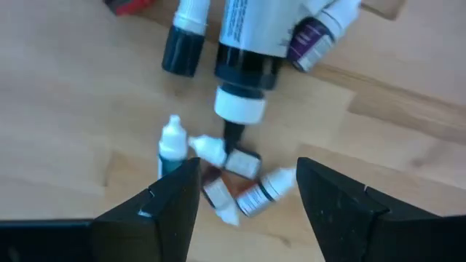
### Can u tell how long the white cap seen at (207, 145) is
Measure in centimeters. Digits only.
2.6

### how far apart the white cap seen at (207, 145) and the printed white label seen at (258, 24)
Measure in centimeters. Digits only.
7.7

### In this picture, how far from the camera is the white cap seen at (207, 145)? Measure in centimeters. Digits only.
14.9

### How wide is the white cap seen at (207, 145) where the fingers would close on it? Measure in centimeters. Digits only.
1.5

